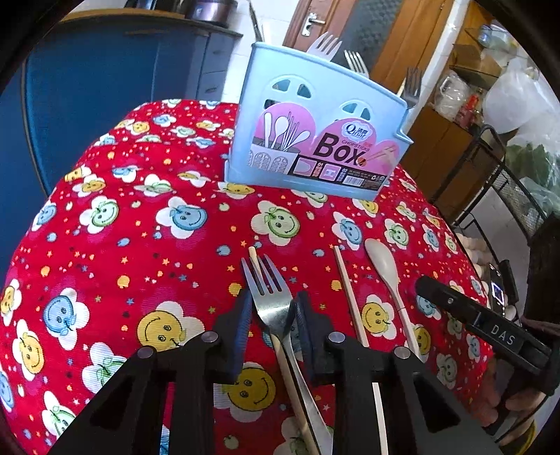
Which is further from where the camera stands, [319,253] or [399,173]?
[399,173]

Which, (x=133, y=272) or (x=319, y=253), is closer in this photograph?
(x=133, y=272)

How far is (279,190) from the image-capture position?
0.20 meters

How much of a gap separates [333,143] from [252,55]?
0.11 metres

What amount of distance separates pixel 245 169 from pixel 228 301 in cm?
12.3

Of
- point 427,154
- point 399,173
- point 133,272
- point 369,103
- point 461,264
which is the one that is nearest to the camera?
point 133,272

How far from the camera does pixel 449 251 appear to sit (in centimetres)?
24.4

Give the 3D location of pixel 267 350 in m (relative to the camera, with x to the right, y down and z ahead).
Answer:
(-0.005, 0.064, 0.113)

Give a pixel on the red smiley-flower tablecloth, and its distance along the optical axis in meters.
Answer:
(139, 228), 0.136 meters

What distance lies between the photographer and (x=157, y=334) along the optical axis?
99mm

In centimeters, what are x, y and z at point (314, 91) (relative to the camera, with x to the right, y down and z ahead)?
(3.1, -11.7, 13.9)

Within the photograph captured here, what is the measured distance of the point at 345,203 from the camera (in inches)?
8.66

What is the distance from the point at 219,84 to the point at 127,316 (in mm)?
1393

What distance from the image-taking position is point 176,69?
0.57 metres

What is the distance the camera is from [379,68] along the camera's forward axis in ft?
2.92

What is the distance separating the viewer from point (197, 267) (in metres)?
0.14

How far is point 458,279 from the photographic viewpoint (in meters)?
0.20

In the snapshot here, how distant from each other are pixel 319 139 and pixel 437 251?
0.22 m
